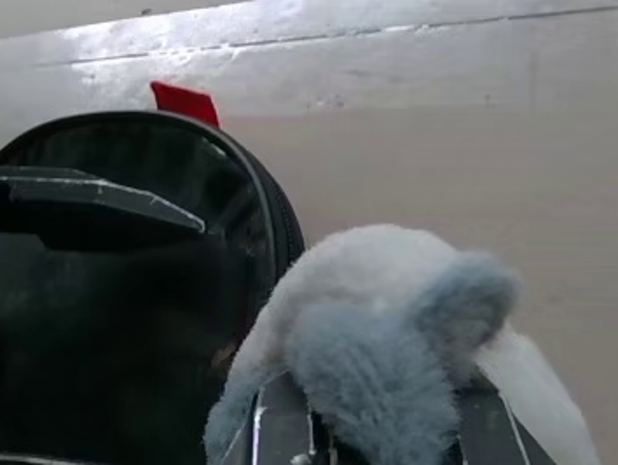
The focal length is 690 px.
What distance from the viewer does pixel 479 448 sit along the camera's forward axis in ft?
0.211

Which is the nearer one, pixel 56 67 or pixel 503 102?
pixel 503 102

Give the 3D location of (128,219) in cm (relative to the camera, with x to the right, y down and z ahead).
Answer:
(-4.8, -0.3, 18.4)

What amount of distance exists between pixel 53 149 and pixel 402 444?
0.644ft

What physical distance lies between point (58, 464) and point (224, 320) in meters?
0.053

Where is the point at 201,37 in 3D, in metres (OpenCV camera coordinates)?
(-0.040, -0.072, 0.264)

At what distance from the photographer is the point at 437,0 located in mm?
228

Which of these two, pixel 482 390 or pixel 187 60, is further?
pixel 187 60

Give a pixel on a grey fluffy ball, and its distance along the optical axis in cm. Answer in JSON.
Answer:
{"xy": [355, 315], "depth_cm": 8.2}

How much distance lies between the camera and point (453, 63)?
0.211 meters

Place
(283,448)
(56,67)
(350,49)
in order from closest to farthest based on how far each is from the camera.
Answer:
(283,448)
(350,49)
(56,67)

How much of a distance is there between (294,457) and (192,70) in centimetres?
21.1

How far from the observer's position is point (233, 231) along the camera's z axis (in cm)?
18.9

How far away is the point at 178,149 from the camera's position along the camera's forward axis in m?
0.211

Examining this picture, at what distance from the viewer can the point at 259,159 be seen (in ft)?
0.713

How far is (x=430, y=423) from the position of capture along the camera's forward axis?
0.226ft

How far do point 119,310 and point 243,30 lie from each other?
0.119 m

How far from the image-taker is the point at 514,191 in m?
0.179
